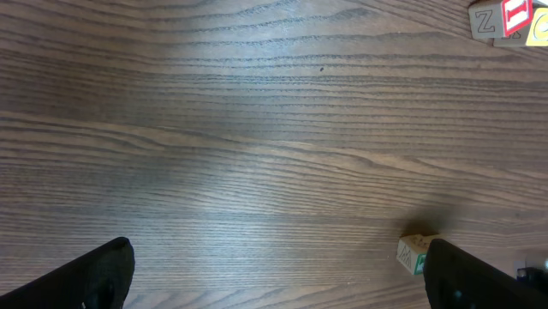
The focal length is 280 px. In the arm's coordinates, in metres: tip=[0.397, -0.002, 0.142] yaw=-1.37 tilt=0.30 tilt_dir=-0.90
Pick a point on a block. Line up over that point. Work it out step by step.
Block: at (499, 16)
Going straight down, the gripper lands at: (226, 140)
Gap right in the image: about 0.225 m
Gap up in the image: about 0.101 m
Image right, in the arm's axes = (cos(yaw), sin(yaw)) = (cos(-1.37), sin(-1.37)) = (0.199, -0.980)
Image up, in the arm's axes = (-sin(yaw), cos(yaw)) = (0.980, 0.199)
Move = gap right * image right + gap up * image up = 0.225 * (0.199, -0.980) + 0.101 * (0.980, 0.199) = (0.144, -0.200) m
Target = tip + move = (0.397, -0.002) + (0.144, -0.200) = (0.541, -0.202) m
Distance to move = sqrt(0.144^2 + (-0.200)^2) = 0.246 m
Lined up to begin with (within 0.02 m)? 0.246 >= 0.02, so no
